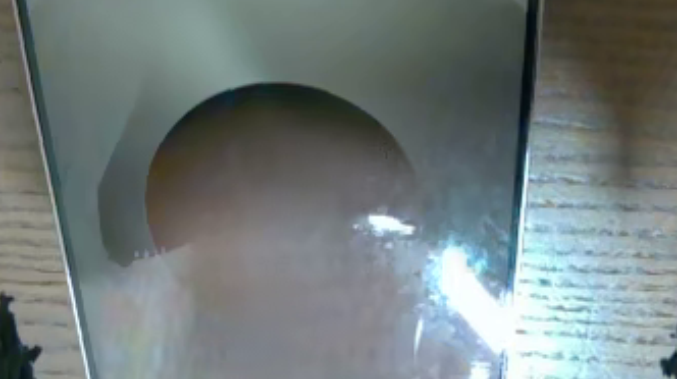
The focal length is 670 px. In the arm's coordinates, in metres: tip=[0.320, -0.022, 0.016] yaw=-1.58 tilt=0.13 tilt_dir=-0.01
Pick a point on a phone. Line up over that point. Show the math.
Phone: pixel (282, 29)
Spot straight below the gripper: (361, 285)
Offset right in the picture ≈ -0.012 m
Offset up in the picture ≈ 0.044 m
Picture right, in the arm's axes = (cos(yaw), sin(yaw)) = (cos(-1.58), sin(-1.58)) = (-0.009, -1.000)
Picture up, in the arm's axes = (-sin(yaw), cos(yaw)) = (1.000, -0.009)
Move = offset right × picture right + offset up × picture up = -0.012 × (-0.009, -1.000) + 0.044 × (1.000, -0.009) = (0.044, 0.012) m
Goal = tip + move = (0.320, -0.022) + (0.044, 0.012) = (0.364, -0.010) m
Distance to move = √(0.044² + 0.012²) = 0.046 m
Lined up already (within 0.02 m)? 0.046 ≥ 0.02, so no
